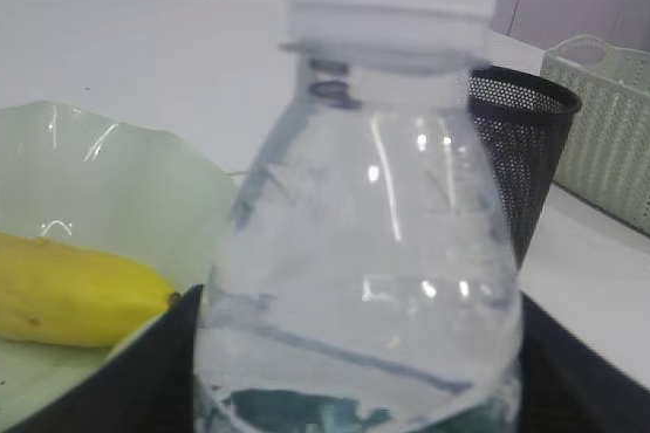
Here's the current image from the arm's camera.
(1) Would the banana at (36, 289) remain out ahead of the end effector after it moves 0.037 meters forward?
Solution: Yes.
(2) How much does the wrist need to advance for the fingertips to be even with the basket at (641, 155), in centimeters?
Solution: 26.6
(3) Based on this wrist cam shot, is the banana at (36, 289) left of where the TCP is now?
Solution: Yes.
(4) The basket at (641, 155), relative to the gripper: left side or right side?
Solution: right
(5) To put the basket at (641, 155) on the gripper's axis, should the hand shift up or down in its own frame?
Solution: down
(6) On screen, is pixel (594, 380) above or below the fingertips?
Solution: Below.
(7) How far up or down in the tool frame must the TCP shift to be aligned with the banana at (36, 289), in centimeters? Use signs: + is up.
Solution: -4.5
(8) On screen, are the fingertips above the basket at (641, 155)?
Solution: No.
